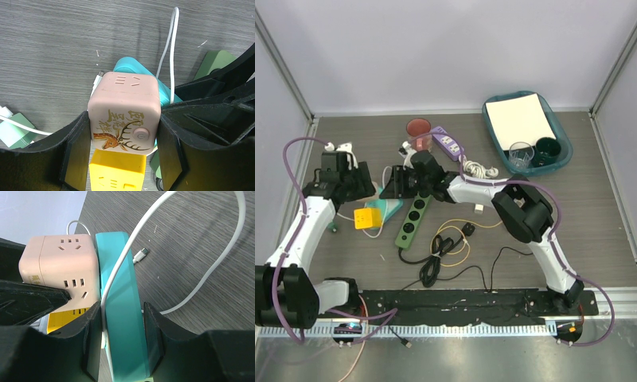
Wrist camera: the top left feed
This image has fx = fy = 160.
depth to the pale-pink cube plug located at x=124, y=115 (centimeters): 11.8
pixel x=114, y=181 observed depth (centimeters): 16.3
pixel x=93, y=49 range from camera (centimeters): 24.5
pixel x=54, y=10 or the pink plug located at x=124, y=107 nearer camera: pink plug located at x=124, y=107
